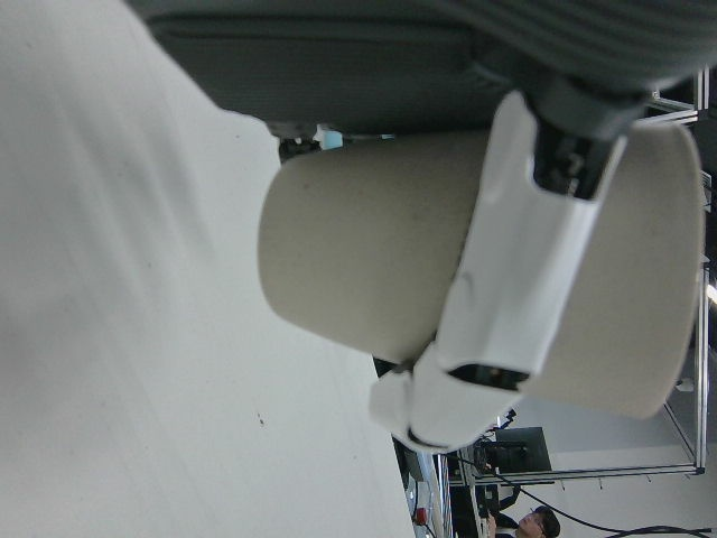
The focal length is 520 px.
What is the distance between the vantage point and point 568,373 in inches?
5.56

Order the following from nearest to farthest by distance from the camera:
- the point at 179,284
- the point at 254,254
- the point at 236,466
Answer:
the point at 179,284 < the point at 236,466 < the point at 254,254

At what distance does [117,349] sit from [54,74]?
123 mm

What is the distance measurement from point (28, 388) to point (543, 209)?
0.617ft

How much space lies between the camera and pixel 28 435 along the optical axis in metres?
0.19

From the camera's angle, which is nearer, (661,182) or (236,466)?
(661,182)

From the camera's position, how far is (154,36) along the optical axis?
120 mm

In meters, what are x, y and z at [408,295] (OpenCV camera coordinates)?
(0.013, 0.008, 0.144)

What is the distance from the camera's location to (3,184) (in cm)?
19.2

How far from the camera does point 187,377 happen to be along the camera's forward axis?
28.7 centimetres

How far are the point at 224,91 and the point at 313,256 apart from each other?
5.1 centimetres

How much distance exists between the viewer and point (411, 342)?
0.494ft

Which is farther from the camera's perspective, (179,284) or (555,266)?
(179,284)

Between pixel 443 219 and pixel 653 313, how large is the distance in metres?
0.06

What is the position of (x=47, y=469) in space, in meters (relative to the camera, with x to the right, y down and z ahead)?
(-0.117, 0.076, 0.193)

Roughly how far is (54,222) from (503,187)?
0.18 meters

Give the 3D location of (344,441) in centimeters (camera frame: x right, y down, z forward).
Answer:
(-1.6, 17.9, 53.3)

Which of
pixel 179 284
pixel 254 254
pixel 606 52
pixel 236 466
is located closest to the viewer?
pixel 606 52

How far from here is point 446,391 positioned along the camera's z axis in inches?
5.56

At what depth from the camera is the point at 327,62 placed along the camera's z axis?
4.64 inches

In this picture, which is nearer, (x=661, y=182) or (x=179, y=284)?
(x=661, y=182)

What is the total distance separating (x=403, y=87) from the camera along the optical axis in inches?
4.89

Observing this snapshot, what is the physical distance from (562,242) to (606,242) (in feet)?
0.07
